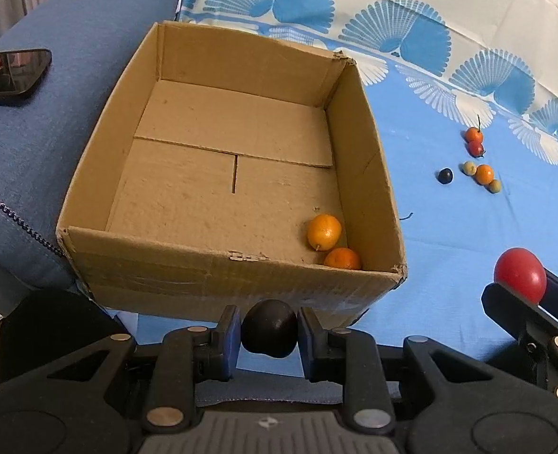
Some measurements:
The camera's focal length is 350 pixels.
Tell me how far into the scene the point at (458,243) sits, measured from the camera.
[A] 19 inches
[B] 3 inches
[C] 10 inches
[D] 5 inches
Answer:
[A]
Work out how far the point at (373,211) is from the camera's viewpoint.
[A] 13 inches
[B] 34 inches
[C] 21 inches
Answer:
[A]
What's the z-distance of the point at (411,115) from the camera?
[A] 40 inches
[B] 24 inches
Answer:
[B]
